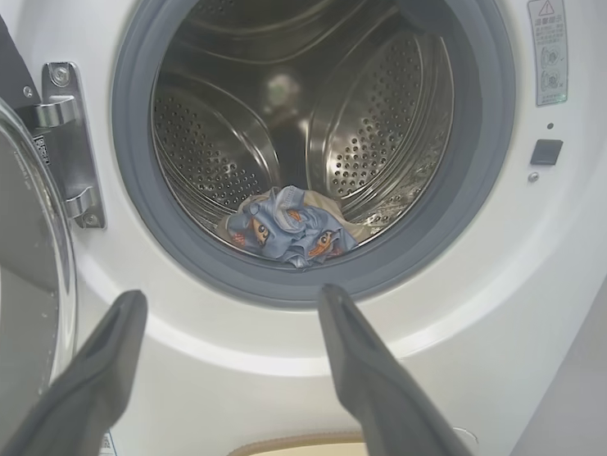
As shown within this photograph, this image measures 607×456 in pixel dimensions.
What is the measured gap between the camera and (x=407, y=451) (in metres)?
0.061

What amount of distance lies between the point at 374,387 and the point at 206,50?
2.210 ft

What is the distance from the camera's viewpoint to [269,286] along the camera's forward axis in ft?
1.368

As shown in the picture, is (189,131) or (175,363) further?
(189,131)

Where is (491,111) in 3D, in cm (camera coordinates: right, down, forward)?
(15.3, -9.5, 35.7)

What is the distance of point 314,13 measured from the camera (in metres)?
0.639

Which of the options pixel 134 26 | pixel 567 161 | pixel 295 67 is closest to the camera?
pixel 134 26

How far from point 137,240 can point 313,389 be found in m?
0.258

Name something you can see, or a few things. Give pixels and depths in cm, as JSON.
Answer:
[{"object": "drum", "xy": [292, 104], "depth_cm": 69.1}]

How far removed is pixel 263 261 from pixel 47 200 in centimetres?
28.8

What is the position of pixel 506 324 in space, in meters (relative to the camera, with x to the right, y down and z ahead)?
(0.210, 0.101, 0.439)

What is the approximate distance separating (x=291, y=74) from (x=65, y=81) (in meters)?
0.427

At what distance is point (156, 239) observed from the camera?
37.8 cm

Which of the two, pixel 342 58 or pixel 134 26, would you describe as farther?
pixel 342 58

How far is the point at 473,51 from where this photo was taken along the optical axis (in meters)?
0.335

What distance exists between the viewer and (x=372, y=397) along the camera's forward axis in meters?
0.072

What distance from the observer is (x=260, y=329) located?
1.431ft

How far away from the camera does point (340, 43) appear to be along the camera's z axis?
0.660m
